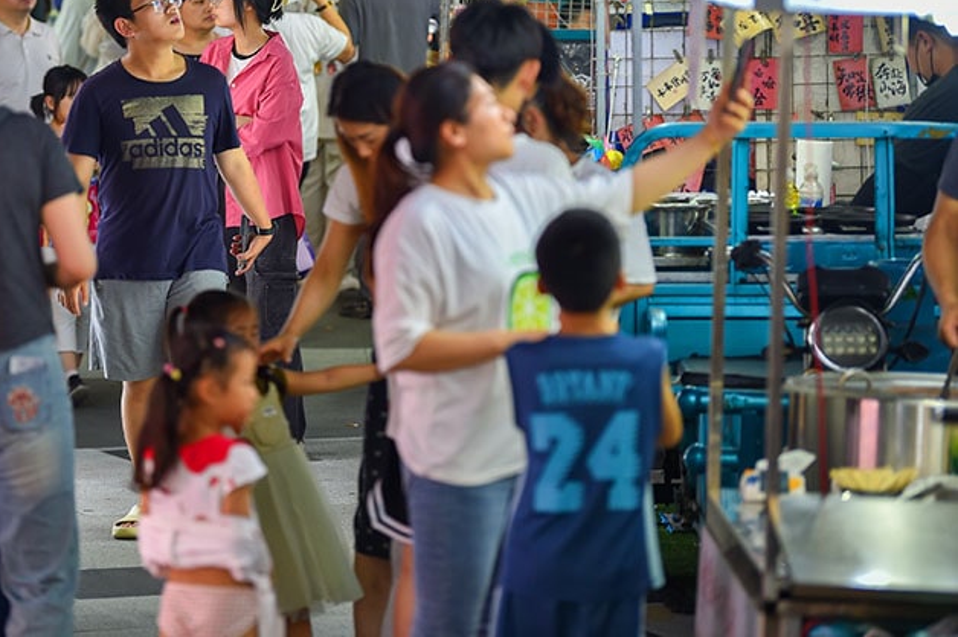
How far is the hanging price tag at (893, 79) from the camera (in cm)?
1677.3
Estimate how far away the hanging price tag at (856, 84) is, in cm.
1695.1
